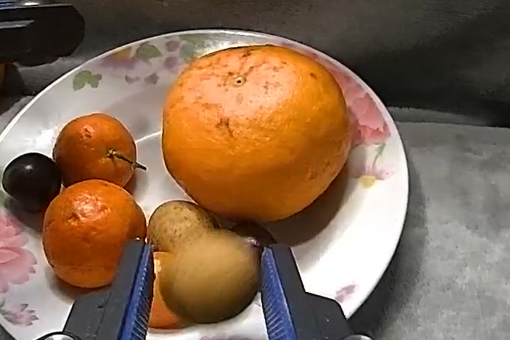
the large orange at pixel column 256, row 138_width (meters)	0.068
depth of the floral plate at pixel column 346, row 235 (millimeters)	161
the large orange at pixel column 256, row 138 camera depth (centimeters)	15.3
